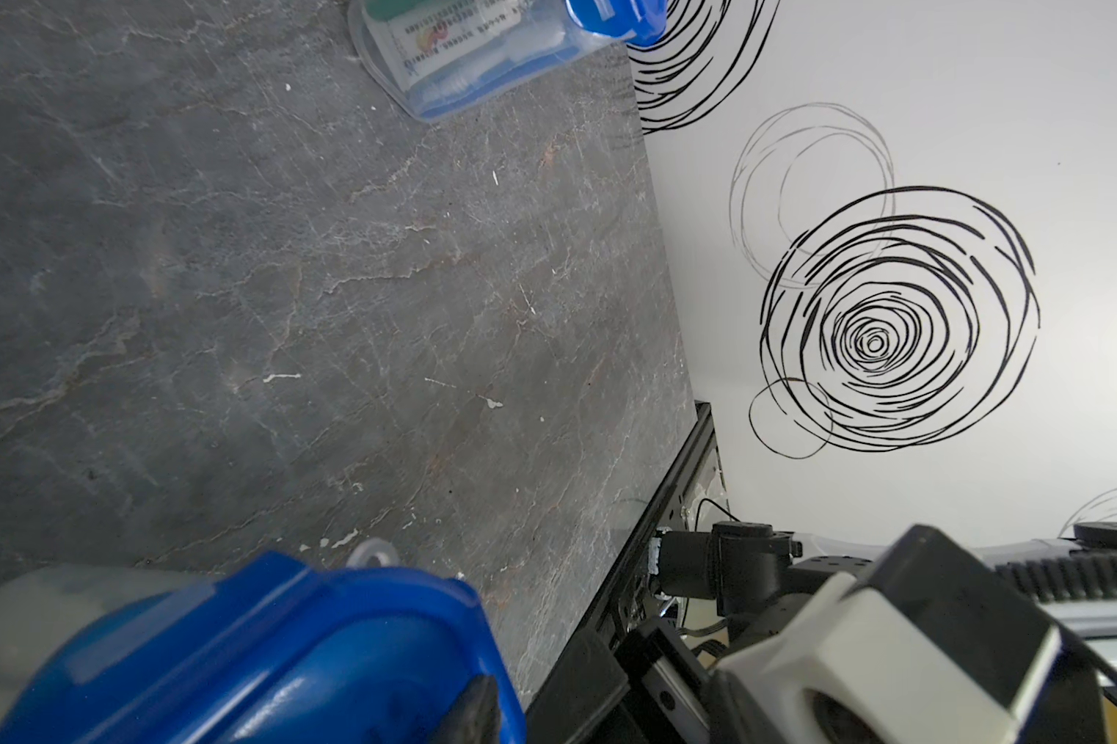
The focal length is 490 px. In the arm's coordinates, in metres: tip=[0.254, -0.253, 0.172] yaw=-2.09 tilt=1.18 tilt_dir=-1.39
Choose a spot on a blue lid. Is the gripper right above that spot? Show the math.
Blue lid: pixel (240, 710)
Where the gripper would land: (184, 603)
Error right in the image ~ -0.051 m (as if seen from straight overhead; perspective puts the point's pixel right of the landing spot)
Error up in the image ~ 0.009 m (as if seen from straight overhead; perspective puts the point's pixel below the landing spot)
Image right, in the arm's axes = (cos(yaw), sin(yaw)) = (cos(-2.09), sin(-2.09)) = (-0.496, -0.868)
Image up, in the arm's axes = (-sin(yaw), cos(yaw)) = (0.868, -0.496)
Move = error right * image right + error up * image up = -0.051 * (-0.496, -0.868) + 0.009 * (0.868, -0.496) = (0.033, 0.040) m
New position = tip + move = (0.254, -0.253) + (0.033, 0.040) = (0.287, -0.213) m
Distance to move = sqrt(0.033**2 + 0.040**2) = 0.052 m
Lined up (within 0.02 m)? 0.052 >= 0.02, so no
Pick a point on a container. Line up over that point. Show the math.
Container: pixel (455, 28)
Where the gripper would land: (184, 603)
Error right in the image ~ 0.056 m
Error up in the image ~ 0.239 m
Image right, in the arm's axes = (cos(yaw), sin(yaw)) = (cos(-2.09), sin(-2.09)) = (-0.496, -0.868)
Image up, in the arm's axes = (-sin(yaw), cos(yaw)) = (0.868, -0.496)
Move = error right * image right + error up * image up = 0.056 * (-0.496, -0.868) + 0.239 * (0.868, -0.496) = (0.180, -0.167) m
New position = tip + move = (0.254, -0.253) + (0.180, -0.167) = (0.434, -0.420) m
Distance to move = sqrt(0.180**2 + (-0.167)**2) = 0.246 m
Lined up before the move (within 0.02 m)? 0.246 >= 0.02, so no
